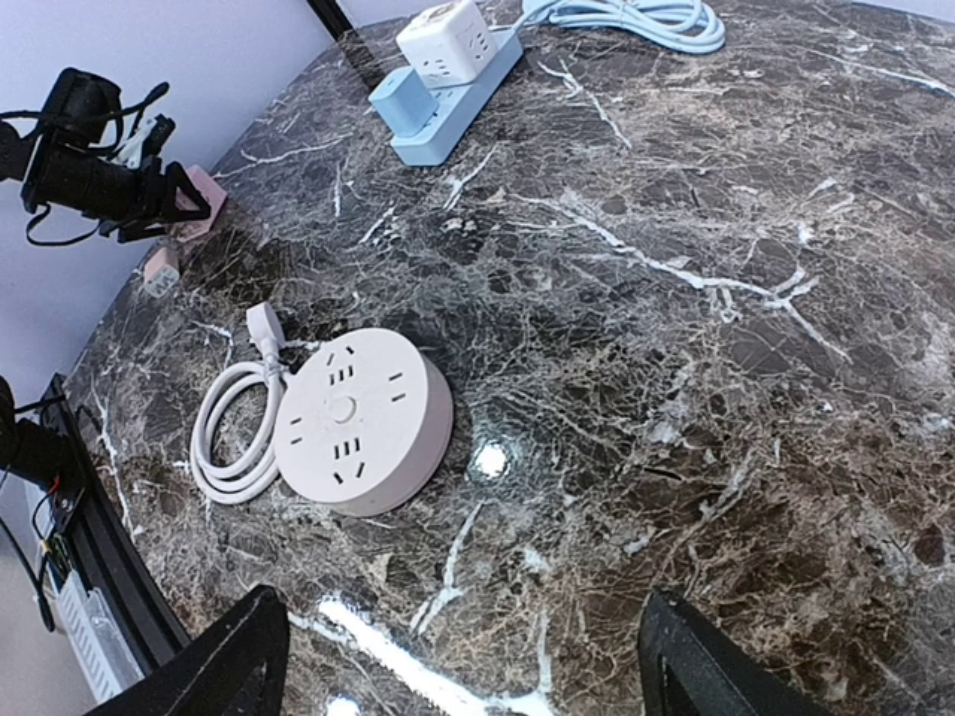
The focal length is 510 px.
In image coordinates where y increases downward, which object has the bigger y value: the round socket at (361, 422) or the blue strip at (449, 105)?
a. the blue strip b. the round socket
Answer: b
Does a band rising from the image's bottom edge touch the round socket at (361, 422) before it touches the blue strip at (449, 105)?
a. no b. yes
Answer: b
With +z pointing forward from the camera, does the blue strip at (449, 105) have the greater z coordinate compared with the round socket at (361, 422)?
a. yes b. no
Answer: a
